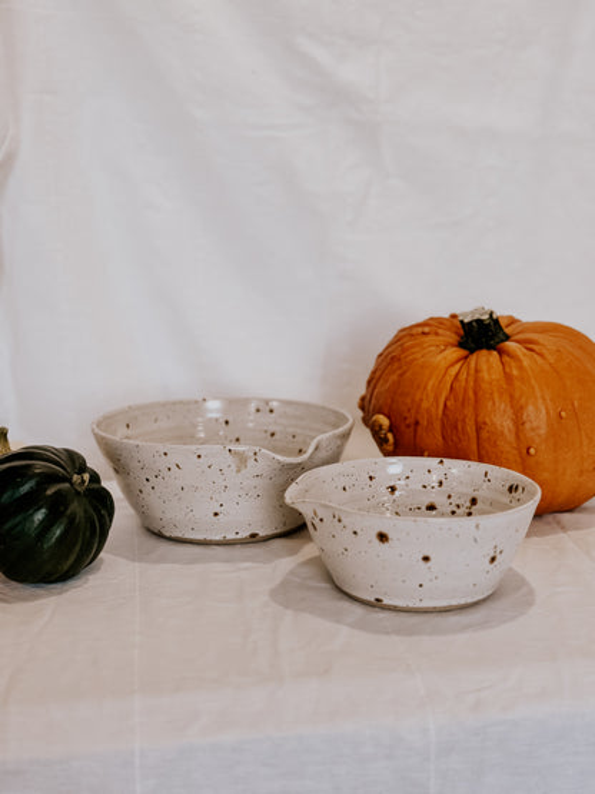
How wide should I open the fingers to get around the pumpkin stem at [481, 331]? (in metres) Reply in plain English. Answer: Probably around 0.038 m.
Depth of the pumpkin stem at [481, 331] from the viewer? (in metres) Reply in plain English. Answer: The depth is 1.147 m.
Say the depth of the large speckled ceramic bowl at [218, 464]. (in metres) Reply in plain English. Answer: Somewhere near 1.036 m.
